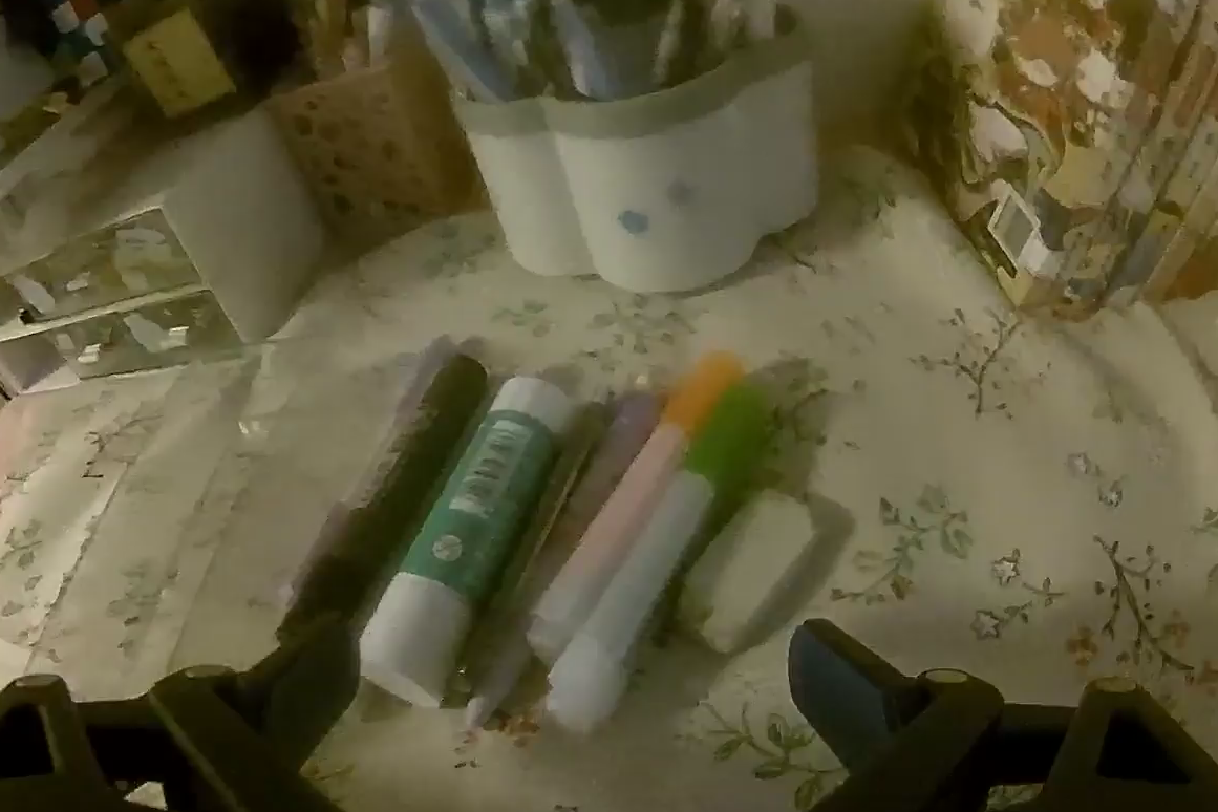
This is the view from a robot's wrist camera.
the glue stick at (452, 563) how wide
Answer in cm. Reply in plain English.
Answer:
Something like 2.6 cm.
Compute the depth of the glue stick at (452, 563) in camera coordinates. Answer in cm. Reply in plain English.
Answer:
Roughly 21.4 cm from the viewpoint.
